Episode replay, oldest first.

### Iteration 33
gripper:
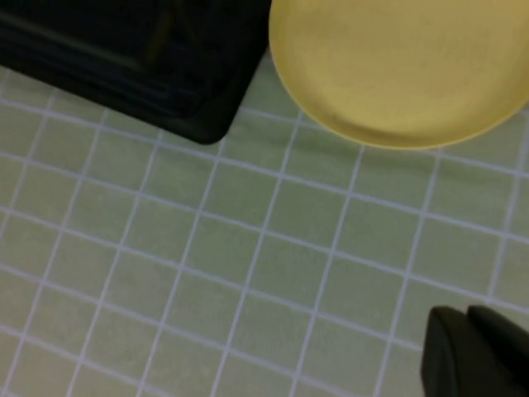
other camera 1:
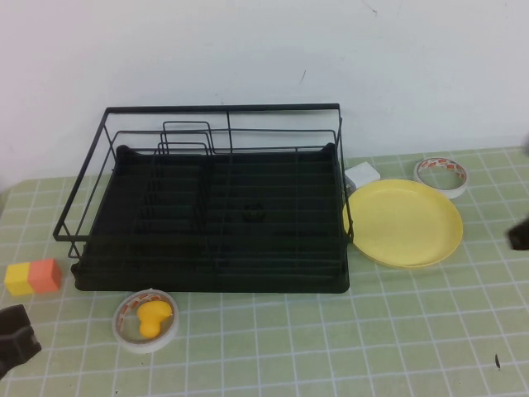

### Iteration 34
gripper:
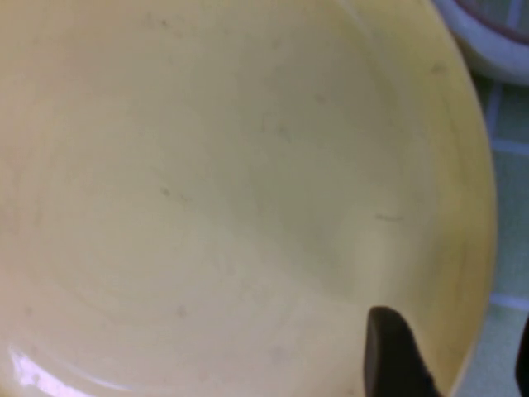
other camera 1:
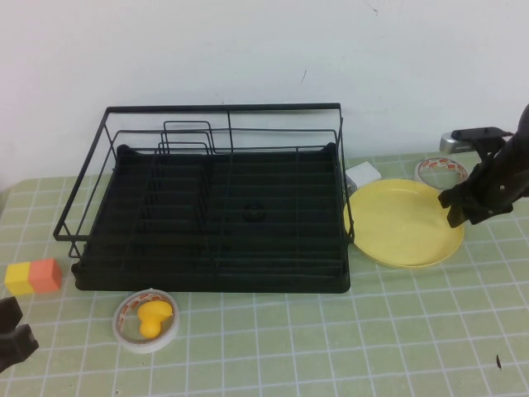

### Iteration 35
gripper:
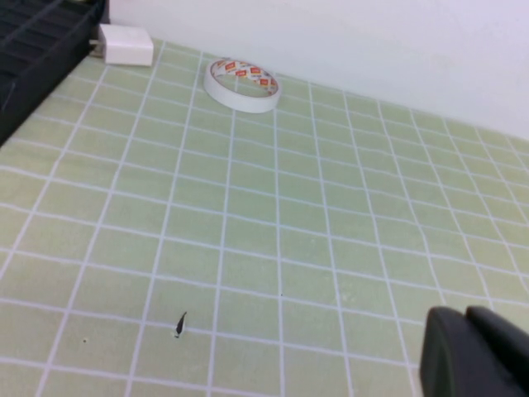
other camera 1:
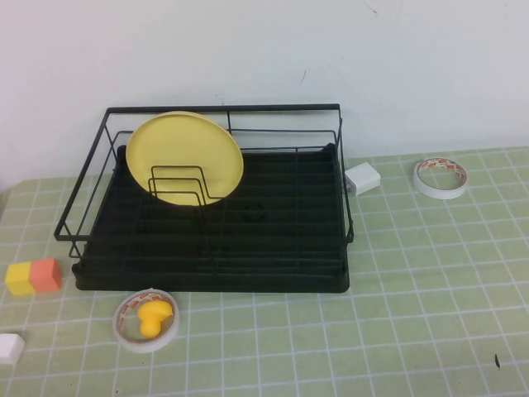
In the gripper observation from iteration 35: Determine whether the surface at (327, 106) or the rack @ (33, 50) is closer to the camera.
The rack @ (33, 50) is the nearer one.

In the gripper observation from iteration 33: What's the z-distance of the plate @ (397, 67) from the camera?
It's about 14.1 in away.

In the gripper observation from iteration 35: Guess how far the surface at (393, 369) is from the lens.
About 14.9 in.

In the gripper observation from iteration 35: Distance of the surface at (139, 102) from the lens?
21.0 in, roughly.

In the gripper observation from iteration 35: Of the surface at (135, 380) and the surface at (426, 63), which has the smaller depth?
The surface at (135, 380), by the look of it.

